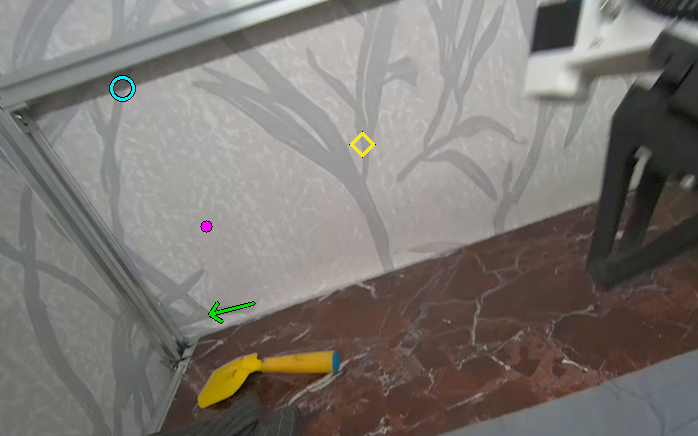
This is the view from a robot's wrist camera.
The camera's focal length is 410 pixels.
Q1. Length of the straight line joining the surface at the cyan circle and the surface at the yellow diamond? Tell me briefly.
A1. Best guess: 0.319 m.

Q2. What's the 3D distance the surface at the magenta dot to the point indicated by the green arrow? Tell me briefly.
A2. I get 0.157 m.

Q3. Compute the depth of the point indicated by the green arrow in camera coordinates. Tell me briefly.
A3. Roughly 0.738 m.

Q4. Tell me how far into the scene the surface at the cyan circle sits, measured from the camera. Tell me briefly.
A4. Roughly 0.604 m.

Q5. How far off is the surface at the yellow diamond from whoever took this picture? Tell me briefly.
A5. Around 0.635 m.

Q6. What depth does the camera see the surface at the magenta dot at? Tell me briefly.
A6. It's about 0.678 m away.

